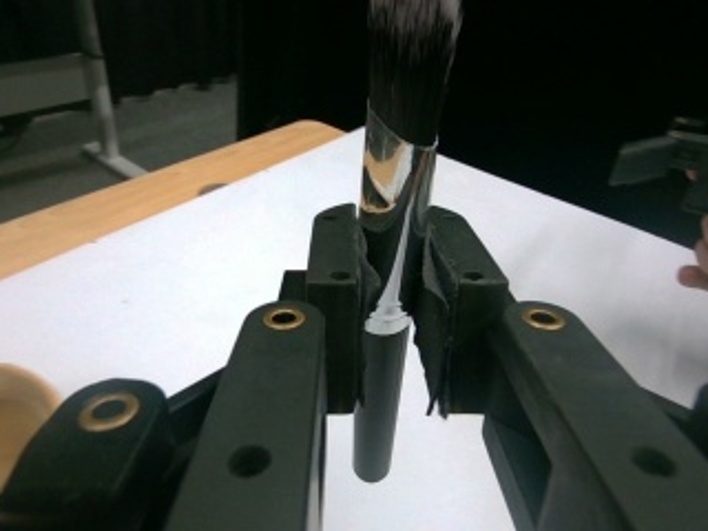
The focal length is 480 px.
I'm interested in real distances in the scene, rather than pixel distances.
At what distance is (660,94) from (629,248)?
0.42 m

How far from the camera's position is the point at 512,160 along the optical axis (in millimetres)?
943

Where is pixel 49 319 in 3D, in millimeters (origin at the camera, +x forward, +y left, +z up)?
(311, 199, -36)

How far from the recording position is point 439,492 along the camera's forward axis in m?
0.25

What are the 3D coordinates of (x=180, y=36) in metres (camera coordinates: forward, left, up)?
(2.227, 0.811, 1.070)

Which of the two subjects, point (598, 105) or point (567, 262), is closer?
point (567, 262)

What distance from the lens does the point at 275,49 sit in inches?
53.92

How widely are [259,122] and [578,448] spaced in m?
1.53

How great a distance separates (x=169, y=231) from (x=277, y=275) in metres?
0.11

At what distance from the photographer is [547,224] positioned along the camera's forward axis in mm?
510

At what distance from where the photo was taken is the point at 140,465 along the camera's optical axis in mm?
54

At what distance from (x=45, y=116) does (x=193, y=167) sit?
192.8 centimetres

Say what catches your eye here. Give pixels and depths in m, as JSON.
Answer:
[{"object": "makeup brush", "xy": [394, 189], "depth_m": 0.090}]

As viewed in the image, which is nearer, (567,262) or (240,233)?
(240,233)

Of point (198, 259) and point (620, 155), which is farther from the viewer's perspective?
point (198, 259)

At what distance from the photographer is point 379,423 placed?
11.6cm

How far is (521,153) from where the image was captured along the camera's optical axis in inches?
36.56

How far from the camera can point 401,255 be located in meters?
0.10
